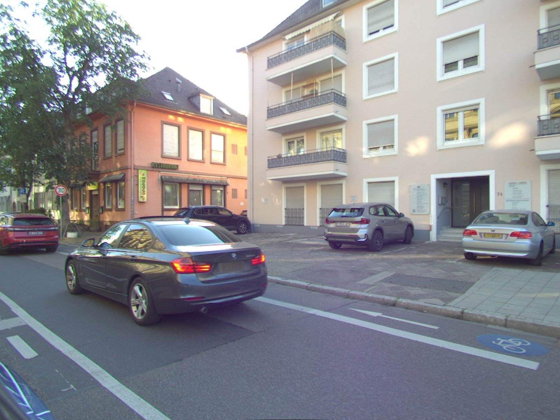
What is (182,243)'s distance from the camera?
14.7ft

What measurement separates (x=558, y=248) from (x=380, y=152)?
24.9ft

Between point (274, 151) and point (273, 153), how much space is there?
0.17m

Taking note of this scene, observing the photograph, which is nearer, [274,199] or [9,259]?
[9,259]

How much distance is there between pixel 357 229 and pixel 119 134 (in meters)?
18.9

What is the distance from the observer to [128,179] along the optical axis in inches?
889

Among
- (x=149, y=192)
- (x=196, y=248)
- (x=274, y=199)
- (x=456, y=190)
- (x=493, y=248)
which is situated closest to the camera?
(x=196, y=248)

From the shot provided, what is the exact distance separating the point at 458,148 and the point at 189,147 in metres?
18.6

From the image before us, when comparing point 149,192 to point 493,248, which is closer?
point 493,248

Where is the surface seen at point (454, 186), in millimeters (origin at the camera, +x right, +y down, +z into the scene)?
(7843, -1038, 15456)

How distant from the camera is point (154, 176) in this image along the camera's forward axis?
2381 centimetres

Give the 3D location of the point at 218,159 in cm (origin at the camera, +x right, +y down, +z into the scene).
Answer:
(-490, -396, 2837)

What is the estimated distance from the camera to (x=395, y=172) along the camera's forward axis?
15.2 meters

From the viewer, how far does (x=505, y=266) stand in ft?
27.3

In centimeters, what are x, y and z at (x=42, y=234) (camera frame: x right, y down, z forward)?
(-860, 85, 1297)

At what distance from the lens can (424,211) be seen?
14356mm

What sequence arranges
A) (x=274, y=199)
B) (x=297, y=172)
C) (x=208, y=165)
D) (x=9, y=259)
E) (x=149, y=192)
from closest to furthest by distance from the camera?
(x=9, y=259) < (x=297, y=172) < (x=274, y=199) < (x=149, y=192) < (x=208, y=165)

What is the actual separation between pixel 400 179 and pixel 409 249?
4.01 m

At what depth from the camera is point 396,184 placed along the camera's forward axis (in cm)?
1516

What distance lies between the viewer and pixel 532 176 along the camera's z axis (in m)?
11.8

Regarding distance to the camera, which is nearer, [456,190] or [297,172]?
[456,190]

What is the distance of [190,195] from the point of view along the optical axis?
88.6ft

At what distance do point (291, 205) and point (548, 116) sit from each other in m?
12.0
